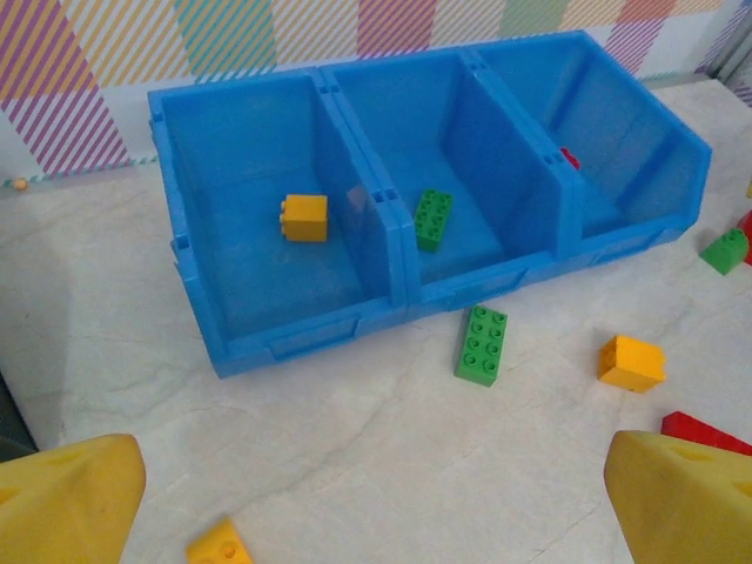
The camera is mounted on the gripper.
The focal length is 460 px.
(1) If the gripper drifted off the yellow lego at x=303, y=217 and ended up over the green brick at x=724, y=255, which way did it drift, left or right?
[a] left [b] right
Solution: [b] right
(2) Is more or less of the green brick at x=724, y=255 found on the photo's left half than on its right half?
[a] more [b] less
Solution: [b] less
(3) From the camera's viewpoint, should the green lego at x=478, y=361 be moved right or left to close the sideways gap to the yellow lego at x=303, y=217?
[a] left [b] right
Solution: [a] left
